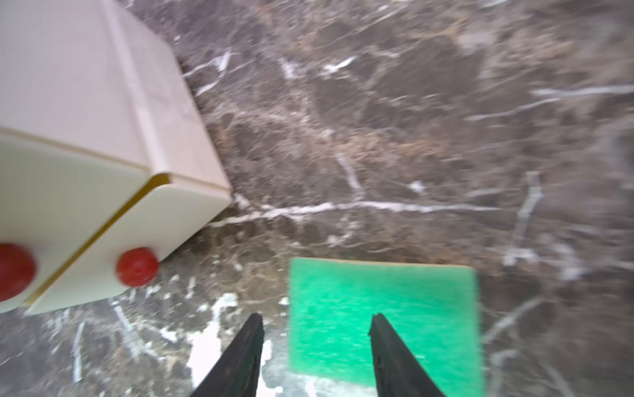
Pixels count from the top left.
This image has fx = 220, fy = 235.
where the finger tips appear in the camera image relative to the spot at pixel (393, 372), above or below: Above
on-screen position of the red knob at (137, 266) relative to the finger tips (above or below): Above
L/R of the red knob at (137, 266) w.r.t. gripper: Left
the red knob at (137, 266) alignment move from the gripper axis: 5.9 in left and 1.7 in down
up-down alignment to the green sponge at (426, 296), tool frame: 1.2 in down
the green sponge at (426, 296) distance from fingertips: 3.5 in
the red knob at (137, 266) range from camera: 7.3 in
